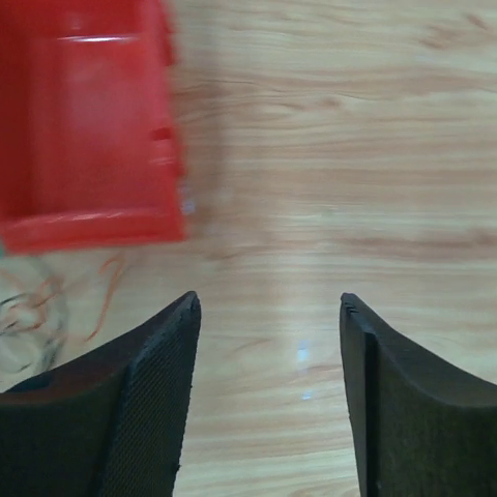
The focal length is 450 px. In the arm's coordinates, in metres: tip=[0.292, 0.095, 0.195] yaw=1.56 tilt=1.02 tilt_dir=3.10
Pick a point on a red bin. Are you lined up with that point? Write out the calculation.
Red bin: at (71, 166)
Spot straight below the gripper: (268, 310)
Error right in the picture ≈ -0.147 m
Error up in the picture ≈ 0.105 m
Picture right, in the arm's axes = (cos(yaw), sin(yaw)) = (cos(1.56), sin(1.56)) = (0.011, 1.000)
Picture up, in the arm's axes = (-sin(yaw), cos(yaw)) = (-1.000, 0.011)
Move = error right × picture right + error up × picture up = -0.147 × (0.011, 1.000) + 0.105 × (-1.000, 0.011) = (-0.107, -0.146) m
New position = tip + move = (0.292, 0.095) + (-0.107, -0.146) = (0.185, -0.051) m
Length of the move = √((-0.107)² + (-0.146)²) = 0.181 m
Lined up (within 0.02 m)? 0.181 ≥ 0.02, so no
